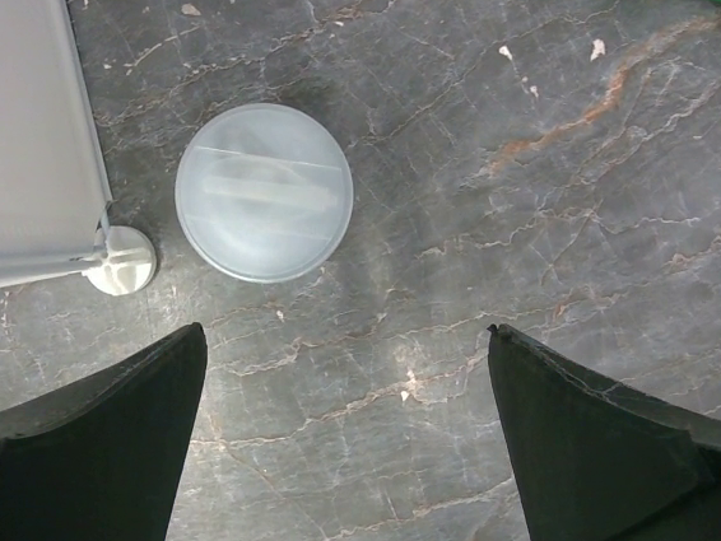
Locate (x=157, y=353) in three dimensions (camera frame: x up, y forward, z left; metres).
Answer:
(-0.020, 0.119, 0.050)

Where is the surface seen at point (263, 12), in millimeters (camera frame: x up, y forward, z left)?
(130, 252, 49)

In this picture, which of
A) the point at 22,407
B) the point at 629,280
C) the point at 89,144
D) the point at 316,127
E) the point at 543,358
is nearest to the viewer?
the point at 22,407

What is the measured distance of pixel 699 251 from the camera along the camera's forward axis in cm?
26.8

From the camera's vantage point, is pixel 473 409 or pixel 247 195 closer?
pixel 247 195

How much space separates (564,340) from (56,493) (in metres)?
0.250

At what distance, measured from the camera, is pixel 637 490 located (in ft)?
0.231

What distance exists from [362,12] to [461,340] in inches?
6.97

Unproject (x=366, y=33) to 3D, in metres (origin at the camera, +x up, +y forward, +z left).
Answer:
(0.120, 0.255, -0.003)

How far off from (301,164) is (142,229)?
0.384 feet

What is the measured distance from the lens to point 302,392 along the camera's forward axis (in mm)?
266

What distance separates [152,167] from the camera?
0.256 meters

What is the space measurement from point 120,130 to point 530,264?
0.737ft

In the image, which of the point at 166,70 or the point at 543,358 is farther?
the point at 166,70

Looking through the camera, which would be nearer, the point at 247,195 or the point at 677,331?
the point at 247,195

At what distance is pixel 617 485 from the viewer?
76mm

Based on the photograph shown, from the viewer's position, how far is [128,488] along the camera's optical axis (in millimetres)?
99

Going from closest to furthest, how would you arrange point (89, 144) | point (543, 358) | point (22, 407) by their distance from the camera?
point (22, 407), point (543, 358), point (89, 144)

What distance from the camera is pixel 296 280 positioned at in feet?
0.859

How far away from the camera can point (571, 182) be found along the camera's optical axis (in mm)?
263

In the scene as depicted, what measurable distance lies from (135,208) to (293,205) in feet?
0.375

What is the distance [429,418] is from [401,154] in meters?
0.142

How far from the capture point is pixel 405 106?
0.846ft
